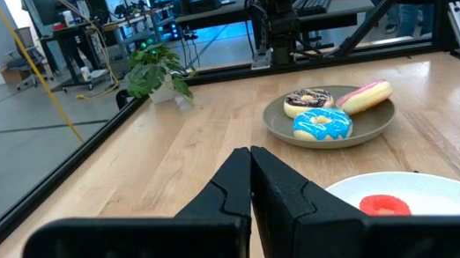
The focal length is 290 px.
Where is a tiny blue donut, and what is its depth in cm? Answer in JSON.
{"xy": [324, 123], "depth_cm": 40.9}
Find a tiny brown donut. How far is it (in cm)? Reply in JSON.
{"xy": [307, 99], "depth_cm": 49.5}
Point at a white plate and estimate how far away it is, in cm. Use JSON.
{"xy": [435, 195], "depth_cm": 27.8}
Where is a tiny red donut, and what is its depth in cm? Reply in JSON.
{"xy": [379, 205], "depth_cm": 26.6}
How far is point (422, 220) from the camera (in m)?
0.034
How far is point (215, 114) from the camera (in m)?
0.600
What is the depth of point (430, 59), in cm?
63.7
